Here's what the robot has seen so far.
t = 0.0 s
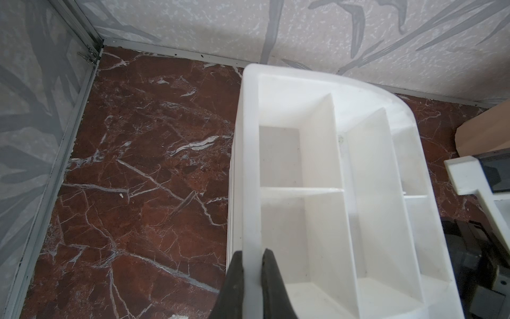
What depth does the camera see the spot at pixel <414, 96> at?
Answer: 49.1 cm.
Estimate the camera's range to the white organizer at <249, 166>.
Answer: That's 9.2 cm.
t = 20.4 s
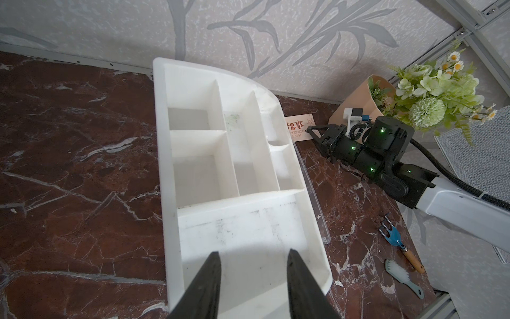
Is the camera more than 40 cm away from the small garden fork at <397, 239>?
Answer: Yes.
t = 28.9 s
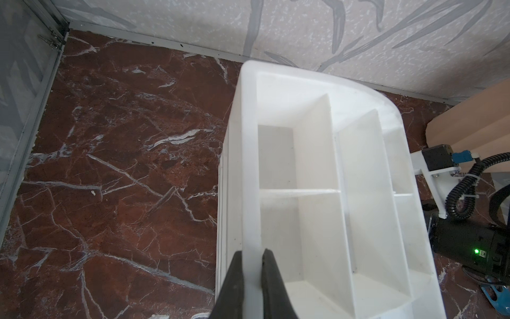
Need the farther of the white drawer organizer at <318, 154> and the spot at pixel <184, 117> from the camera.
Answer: That would be the spot at pixel <184, 117>.
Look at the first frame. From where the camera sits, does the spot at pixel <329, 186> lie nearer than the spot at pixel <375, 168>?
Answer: Yes.
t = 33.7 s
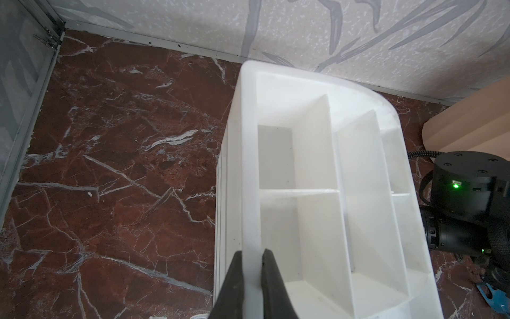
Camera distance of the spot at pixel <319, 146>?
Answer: Somewhere near 12.8 cm.
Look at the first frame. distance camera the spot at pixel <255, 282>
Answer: Roughly 8.0 cm from the viewpoint.
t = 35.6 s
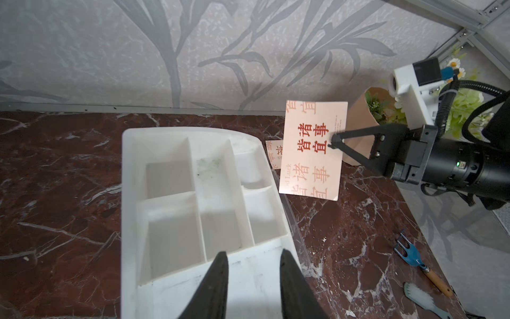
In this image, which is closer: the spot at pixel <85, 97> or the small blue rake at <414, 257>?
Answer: Looks like the spot at pixel <85, 97>.
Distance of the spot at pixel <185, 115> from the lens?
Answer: I'd estimate 51.5 cm.
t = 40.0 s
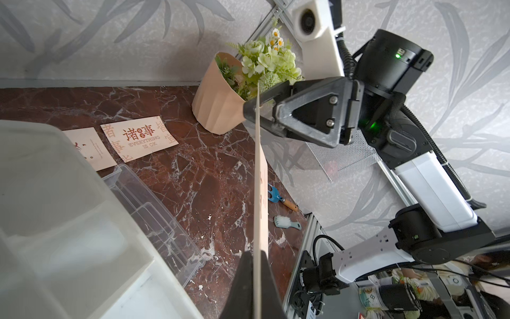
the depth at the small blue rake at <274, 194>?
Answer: Looks like 71.0 cm.
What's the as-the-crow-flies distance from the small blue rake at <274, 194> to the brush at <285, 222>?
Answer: Around 10.6 cm, point to point.
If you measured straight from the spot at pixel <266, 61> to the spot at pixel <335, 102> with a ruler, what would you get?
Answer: Straight line: 32.2 cm.
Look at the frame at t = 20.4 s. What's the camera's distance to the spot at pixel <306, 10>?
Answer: Roughly 43.5 cm.
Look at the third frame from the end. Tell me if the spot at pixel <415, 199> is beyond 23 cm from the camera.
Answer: No.
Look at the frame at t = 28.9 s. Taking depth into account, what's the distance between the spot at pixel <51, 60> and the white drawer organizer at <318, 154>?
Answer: 52.2 cm
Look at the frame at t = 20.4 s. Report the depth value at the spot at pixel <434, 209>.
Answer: Estimated at 32.7 cm.
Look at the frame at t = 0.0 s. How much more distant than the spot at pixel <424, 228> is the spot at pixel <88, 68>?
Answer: 25.6 cm, approximately.
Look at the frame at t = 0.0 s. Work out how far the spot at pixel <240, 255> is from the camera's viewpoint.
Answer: Roughly 8.8 cm from the viewpoint.
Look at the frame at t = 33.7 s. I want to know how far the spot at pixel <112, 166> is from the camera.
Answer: 30.7 cm or so.
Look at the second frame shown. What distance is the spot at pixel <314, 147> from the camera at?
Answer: It's about 60.9 cm away.
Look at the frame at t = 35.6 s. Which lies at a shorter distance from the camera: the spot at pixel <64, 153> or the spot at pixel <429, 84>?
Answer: The spot at pixel <429, 84>, by the look of it.
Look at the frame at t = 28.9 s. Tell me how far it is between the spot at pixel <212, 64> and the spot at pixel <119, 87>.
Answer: It comes to 18.8 cm.
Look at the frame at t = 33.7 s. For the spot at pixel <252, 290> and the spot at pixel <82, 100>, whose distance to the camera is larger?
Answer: The spot at pixel <82, 100> is more distant.
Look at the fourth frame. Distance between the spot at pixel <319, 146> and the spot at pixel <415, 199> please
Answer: I get 11.4 cm.
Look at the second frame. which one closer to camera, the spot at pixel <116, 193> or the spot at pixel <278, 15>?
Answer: The closer one is the spot at pixel <116, 193>.
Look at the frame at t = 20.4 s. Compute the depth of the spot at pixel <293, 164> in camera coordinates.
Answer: It's about 24.9 cm away.
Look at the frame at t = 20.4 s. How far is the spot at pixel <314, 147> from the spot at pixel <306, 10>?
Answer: 35.7 cm
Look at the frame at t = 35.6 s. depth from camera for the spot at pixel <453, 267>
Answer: 59.7 cm, roughly.
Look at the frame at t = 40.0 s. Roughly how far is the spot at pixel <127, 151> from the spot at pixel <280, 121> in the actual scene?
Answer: It's about 39.0 cm.
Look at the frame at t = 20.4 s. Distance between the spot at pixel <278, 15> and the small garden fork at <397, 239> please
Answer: About 73.8 cm.
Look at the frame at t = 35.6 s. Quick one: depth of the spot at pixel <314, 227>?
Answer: 49.8 cm, roughly.
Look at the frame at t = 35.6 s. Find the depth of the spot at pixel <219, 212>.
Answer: I'd estimate 23.1 cm.
